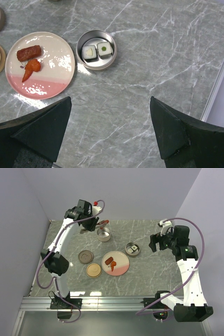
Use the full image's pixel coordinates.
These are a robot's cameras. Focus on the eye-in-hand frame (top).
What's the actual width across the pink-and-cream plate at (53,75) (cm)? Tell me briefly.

The true width of the pink-and-cream plate at (53,75) is 20.9 cm.

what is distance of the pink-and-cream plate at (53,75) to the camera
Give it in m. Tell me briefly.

Relative to the camera, the pink-and-cream plate at (53,75) sits at a depth of 0.417 m.

